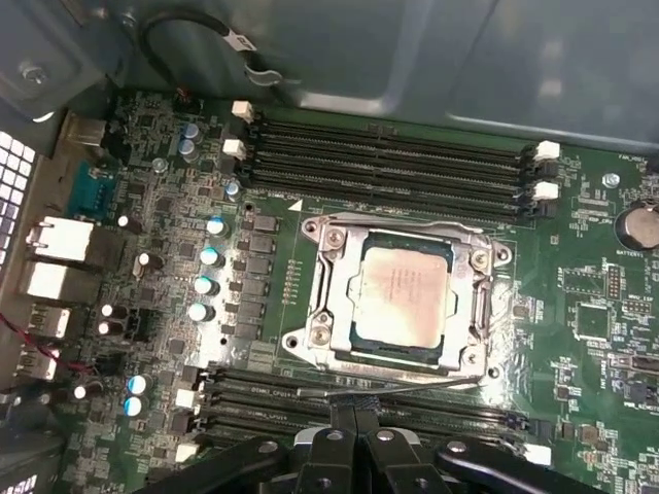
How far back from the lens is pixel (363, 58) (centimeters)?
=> 17.5 centimeters.
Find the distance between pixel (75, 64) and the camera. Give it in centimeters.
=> Approximately 15.4 centimeters.
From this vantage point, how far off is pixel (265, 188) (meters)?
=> Estimated at 0.206 meters.
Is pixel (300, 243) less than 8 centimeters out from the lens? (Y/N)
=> N.
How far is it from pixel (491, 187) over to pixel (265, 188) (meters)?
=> About 0.114 meters, straight-line.
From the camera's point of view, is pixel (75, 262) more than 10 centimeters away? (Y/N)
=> Y.
